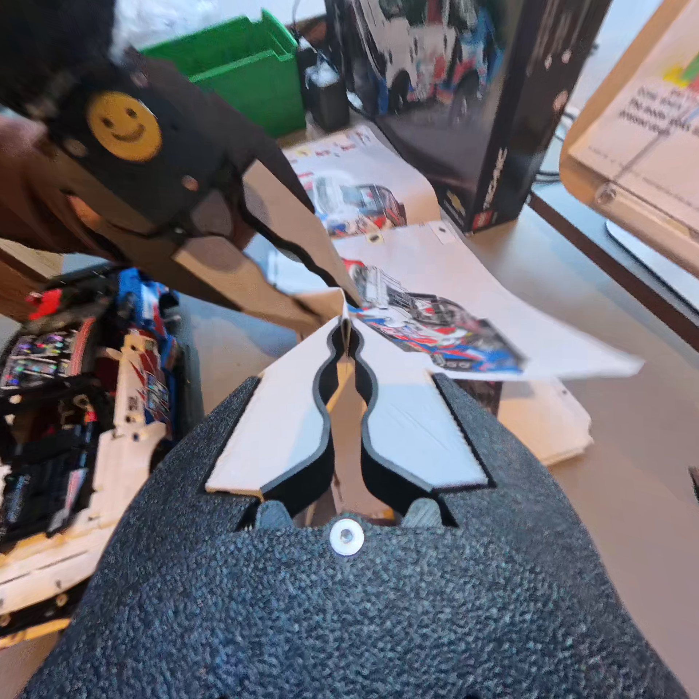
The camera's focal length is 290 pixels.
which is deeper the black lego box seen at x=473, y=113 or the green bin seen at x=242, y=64 The green bin.
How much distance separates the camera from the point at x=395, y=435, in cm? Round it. 8 cm.
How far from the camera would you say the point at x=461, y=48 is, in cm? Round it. 24 cm.
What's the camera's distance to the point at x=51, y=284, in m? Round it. 0.29 m.
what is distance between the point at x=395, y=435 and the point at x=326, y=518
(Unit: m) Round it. 0.18 m.
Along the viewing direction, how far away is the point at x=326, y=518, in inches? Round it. 9 in.
